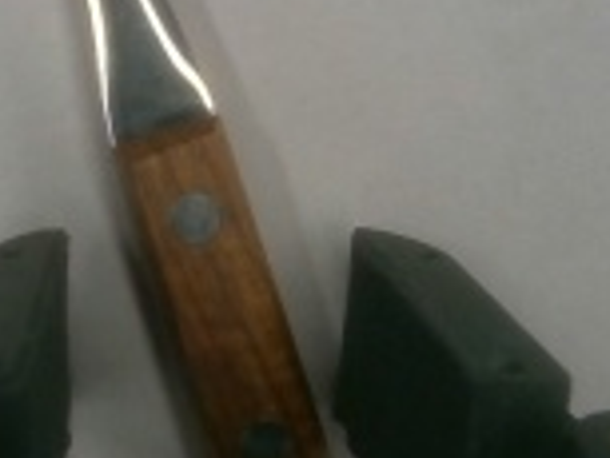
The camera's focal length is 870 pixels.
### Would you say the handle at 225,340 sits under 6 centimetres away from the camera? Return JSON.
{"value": false}

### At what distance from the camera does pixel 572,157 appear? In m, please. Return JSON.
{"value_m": 0.117}

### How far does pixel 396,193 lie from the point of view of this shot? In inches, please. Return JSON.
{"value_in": 4.5}

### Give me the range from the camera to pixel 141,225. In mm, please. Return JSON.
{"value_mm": 104}

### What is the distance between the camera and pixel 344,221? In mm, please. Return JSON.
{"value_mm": 113}

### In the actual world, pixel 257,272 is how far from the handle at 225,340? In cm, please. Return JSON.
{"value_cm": 0.9}

